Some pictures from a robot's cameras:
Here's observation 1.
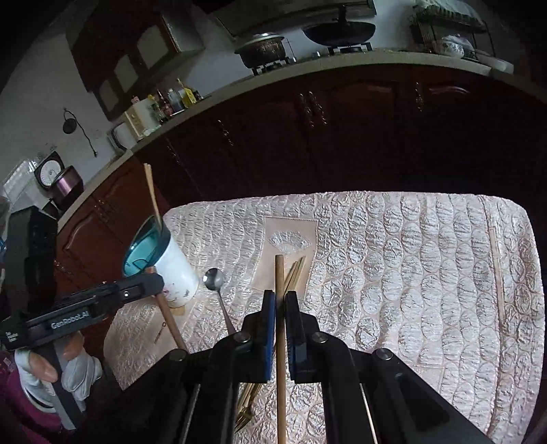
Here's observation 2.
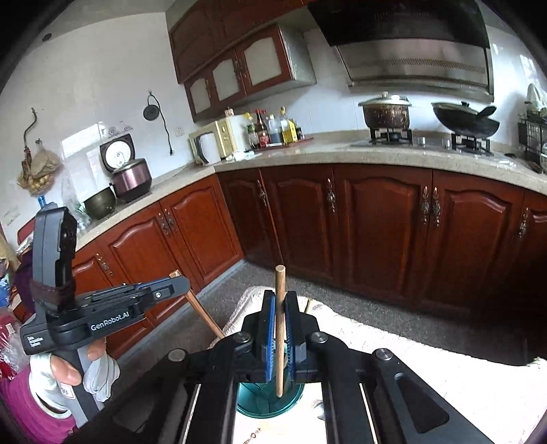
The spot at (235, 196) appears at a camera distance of 1300mm.
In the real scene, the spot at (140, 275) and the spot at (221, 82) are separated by 1427mm, point to point.
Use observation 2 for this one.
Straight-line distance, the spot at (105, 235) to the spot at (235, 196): 824mm.
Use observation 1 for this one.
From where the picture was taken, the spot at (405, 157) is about 709mm away.
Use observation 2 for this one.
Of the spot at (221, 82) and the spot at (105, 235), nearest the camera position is the spot at (105, 235).
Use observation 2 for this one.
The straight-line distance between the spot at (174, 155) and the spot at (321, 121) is 1212mm.
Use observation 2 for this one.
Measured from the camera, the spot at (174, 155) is 1524mm away.
